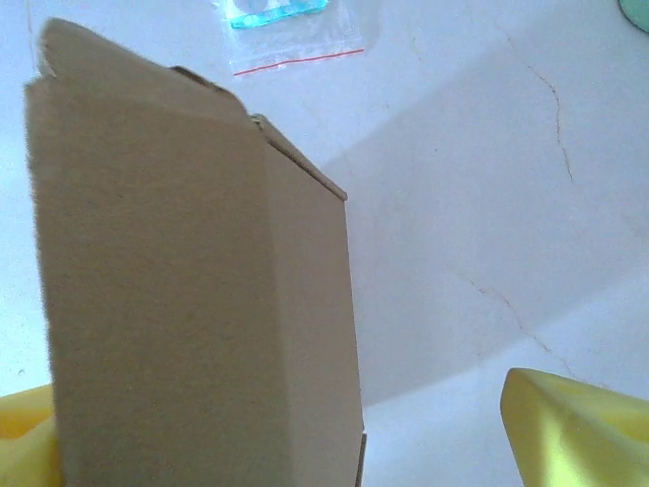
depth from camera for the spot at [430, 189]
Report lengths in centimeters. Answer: roughly 27.5 cm
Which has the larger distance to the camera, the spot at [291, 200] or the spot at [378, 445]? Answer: the spot at [378, 445]
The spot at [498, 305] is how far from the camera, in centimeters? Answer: roughly 28.0 cm
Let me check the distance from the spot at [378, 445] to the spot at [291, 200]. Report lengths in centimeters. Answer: roughly 20.9 cm
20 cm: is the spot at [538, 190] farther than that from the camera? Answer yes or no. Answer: yes
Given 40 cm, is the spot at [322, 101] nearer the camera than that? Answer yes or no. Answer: yes
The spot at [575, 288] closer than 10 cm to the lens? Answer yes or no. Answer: no
